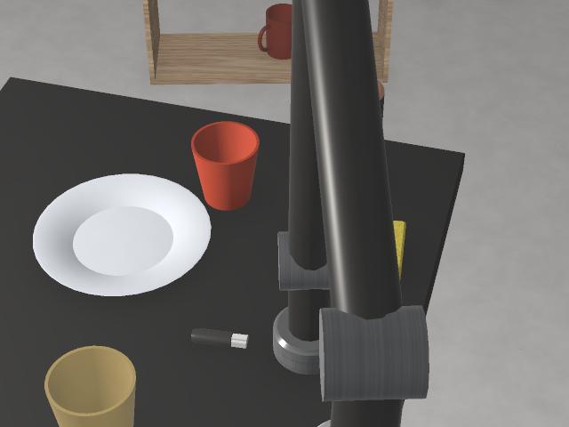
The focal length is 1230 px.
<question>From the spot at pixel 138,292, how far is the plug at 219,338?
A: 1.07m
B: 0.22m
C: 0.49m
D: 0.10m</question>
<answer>D</answer>
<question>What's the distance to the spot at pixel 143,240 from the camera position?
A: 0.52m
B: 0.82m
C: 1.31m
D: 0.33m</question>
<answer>C</answer>
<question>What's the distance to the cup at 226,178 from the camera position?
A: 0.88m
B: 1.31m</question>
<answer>B</answer>
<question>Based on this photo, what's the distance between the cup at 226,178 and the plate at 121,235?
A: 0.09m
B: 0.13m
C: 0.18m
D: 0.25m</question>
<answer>B</answer>
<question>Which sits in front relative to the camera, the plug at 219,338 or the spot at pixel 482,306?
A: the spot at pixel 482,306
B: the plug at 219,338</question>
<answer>B</answer>
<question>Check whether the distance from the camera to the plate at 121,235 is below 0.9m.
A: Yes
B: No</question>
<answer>B</answer>
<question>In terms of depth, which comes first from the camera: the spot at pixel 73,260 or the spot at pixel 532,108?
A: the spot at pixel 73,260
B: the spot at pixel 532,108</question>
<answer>A</answer>
